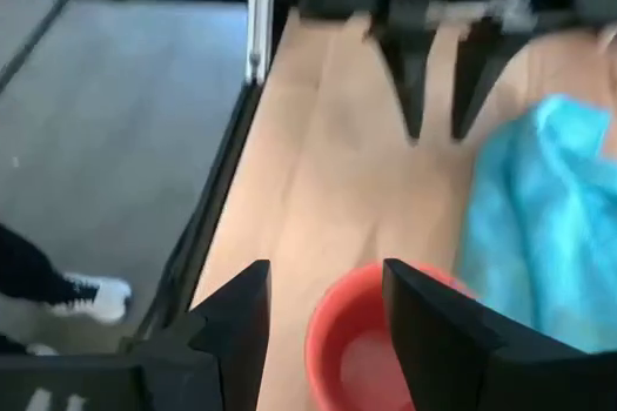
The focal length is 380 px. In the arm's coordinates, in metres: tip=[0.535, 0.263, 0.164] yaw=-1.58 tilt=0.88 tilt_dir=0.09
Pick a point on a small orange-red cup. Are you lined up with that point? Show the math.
Small orange-red cup: at (375, 349)
Where the gripper would land if lowered vertically: (341, 359)
Gap right in the image ~ 0.023 m
Gap up in the image ~ 0.007 m
Image right, in the arm's axes = (cos(yaw), sin(yaw)) = (cos(-1.58), sin(-1.58)) = (-0.009, -1.000)
Image up, in the arm's axes = (-sin(yaw), cos(yaw)) = (1.000, -0.009)
Move = gap right * image right + gap up * image up = 0.023 * (-0.009, -1.000) + 0.007 * (1.000, -0.009) = (0.007, -0.023) m
New position = tip + move = (0.535, 0.263) + (0.007, -0.023) = (0.542, 0.240) m
Distance to move = sqrt(0.007**2 + (-0.023)**2) = 0.024 m
Lined up (within 0.02 m)? 0.024 >= 0.02, so no
